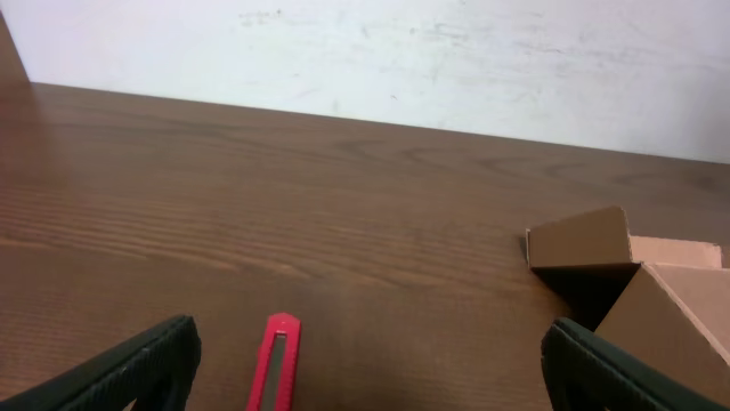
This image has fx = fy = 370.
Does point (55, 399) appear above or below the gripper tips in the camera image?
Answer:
Below
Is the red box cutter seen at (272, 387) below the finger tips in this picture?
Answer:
Yes
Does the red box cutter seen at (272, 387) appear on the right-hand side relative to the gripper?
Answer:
No
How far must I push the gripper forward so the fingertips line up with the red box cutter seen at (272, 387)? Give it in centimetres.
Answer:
8.7 centimetres
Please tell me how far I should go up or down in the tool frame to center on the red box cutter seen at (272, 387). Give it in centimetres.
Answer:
13.2 centimetres down
